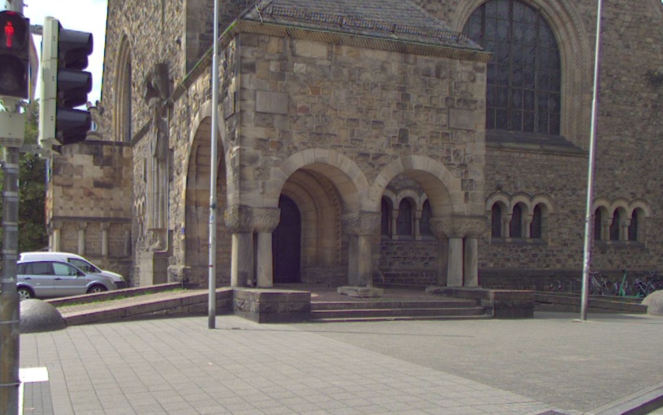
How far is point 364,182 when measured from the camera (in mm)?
16867

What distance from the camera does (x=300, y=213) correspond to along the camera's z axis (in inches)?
905

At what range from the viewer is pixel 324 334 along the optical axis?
1175cm

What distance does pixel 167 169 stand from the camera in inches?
892

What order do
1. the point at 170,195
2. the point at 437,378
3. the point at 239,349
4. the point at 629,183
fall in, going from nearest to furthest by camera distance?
the point at 437,378 < the point at 239,349 < the point at 170,195 < the point at 629,183

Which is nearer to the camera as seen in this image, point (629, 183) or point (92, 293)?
point (92, 293)

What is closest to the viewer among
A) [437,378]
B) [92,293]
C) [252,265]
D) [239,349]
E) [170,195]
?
[437,378]

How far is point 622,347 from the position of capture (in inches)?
458

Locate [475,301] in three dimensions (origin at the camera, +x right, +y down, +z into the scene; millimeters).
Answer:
(3489, 2235, 16699)

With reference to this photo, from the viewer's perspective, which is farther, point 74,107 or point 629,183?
point 629,183

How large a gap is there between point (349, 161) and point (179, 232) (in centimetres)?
691

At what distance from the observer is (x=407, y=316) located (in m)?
15.1

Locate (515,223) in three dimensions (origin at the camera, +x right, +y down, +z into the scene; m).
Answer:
(7.41, 0.69, 28.47)

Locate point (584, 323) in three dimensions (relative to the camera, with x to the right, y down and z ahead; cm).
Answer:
(551, 250, 1536)

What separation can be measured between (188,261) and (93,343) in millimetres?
9947

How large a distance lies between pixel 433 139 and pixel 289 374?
35.7 feet

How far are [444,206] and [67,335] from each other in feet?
35.8

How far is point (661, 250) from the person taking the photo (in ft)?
103

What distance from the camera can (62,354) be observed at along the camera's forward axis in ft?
29.9

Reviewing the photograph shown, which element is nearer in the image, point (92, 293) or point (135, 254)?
point (92, 293)

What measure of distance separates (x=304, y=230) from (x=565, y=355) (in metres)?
13.3

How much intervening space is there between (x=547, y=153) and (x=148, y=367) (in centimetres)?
2370

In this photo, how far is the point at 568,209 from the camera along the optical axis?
29.2 m
